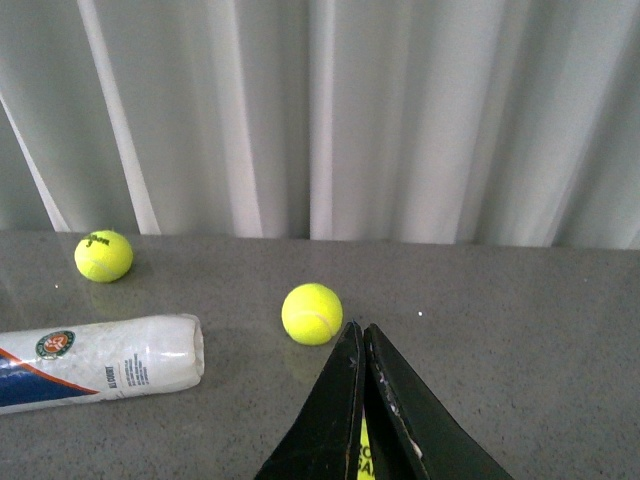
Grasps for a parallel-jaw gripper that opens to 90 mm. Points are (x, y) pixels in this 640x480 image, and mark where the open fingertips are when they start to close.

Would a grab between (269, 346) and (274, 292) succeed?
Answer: No

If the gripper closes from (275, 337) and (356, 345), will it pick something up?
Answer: No

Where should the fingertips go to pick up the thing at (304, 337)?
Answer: [[279, 310], [345, 322]]

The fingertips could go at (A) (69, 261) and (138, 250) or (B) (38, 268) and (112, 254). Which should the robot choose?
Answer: A

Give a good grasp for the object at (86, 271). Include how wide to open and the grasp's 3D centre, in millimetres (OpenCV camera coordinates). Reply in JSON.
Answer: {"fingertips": [[67, 263], [138, 253]], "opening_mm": 87, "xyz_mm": [-289, 18, 527]}

